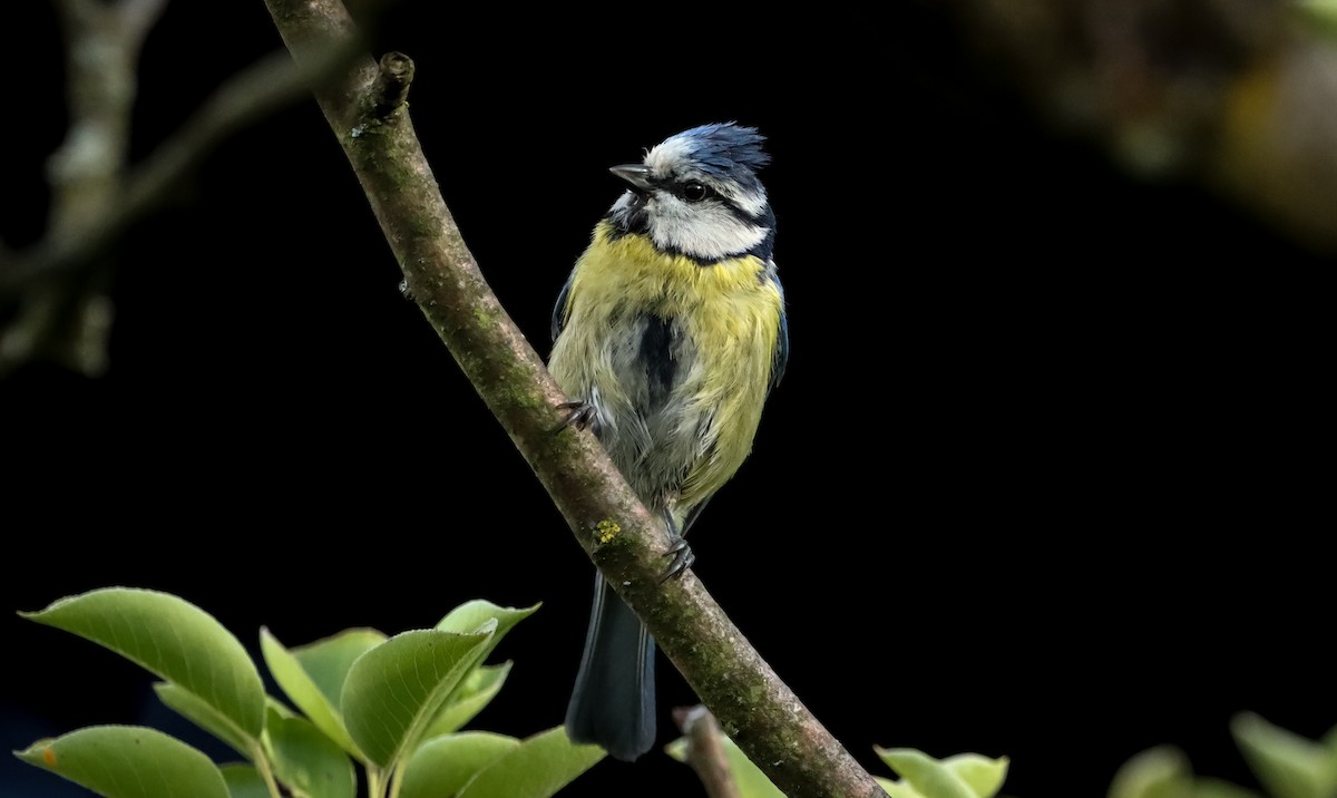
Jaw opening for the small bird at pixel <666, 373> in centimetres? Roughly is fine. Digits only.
4
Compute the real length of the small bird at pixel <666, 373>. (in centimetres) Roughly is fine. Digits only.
13
